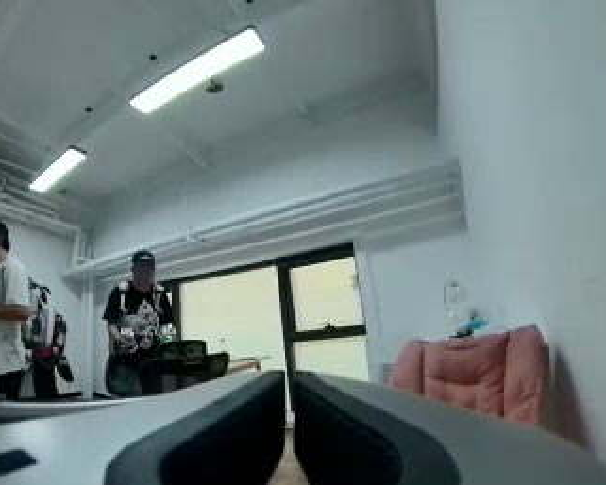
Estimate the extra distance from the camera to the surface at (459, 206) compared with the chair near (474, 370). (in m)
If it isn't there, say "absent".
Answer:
1.35 meters.
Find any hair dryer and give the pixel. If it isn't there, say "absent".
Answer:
absent
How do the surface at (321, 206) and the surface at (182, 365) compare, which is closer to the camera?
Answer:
The surface at (182, 365).
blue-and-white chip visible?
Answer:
Nope.
